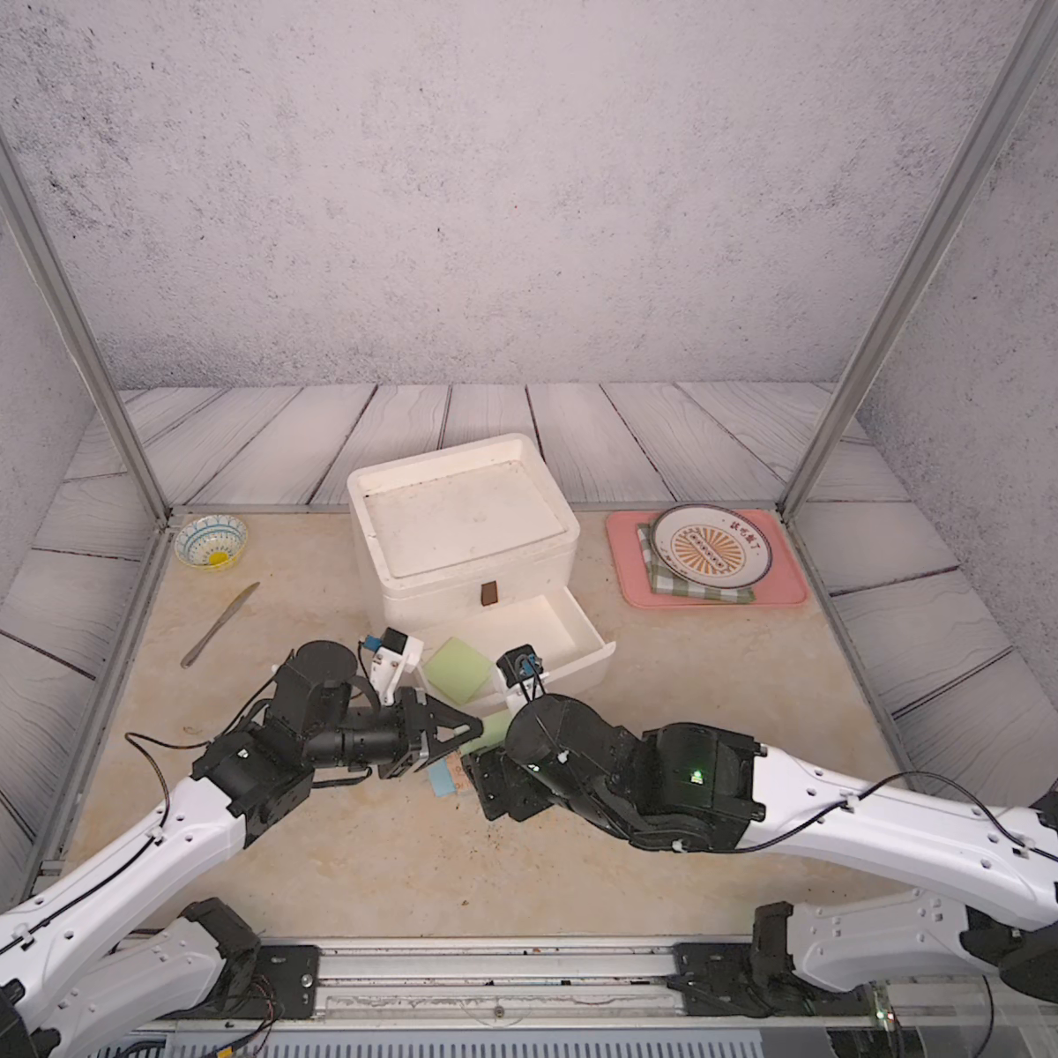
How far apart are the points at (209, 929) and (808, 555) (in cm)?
113.6
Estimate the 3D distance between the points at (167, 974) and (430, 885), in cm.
33.3
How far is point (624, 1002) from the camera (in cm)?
73.2
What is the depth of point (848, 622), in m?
1.119
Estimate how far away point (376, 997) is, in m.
0.738
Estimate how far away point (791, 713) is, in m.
0.972
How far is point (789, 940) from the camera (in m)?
0.639
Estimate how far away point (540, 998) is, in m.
0.737
